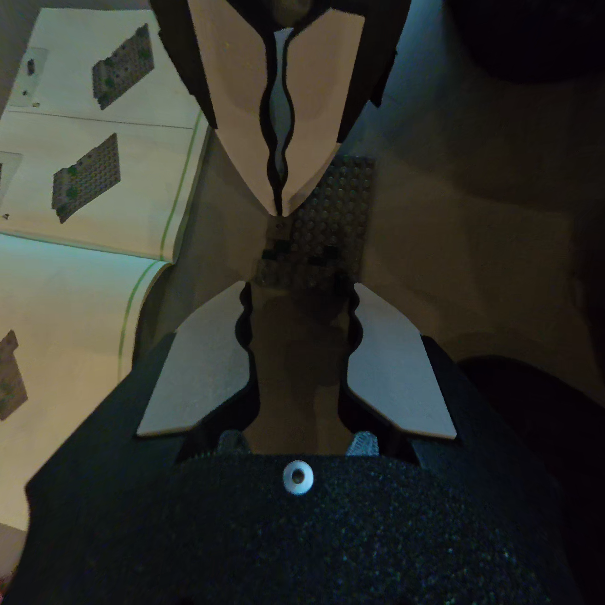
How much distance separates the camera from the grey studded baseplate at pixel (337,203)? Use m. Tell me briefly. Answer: Maybe 0.166 metres.
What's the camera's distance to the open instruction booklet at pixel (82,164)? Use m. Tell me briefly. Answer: Roughly 0.193 metres from the viewpoint.
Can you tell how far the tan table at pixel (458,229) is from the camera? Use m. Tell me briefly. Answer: That's 0.161 metres.
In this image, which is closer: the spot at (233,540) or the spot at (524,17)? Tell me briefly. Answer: It looks like the spot at (233,540) is nearer.
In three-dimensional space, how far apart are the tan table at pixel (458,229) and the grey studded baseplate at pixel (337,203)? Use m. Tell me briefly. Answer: 0.079 metres or so.
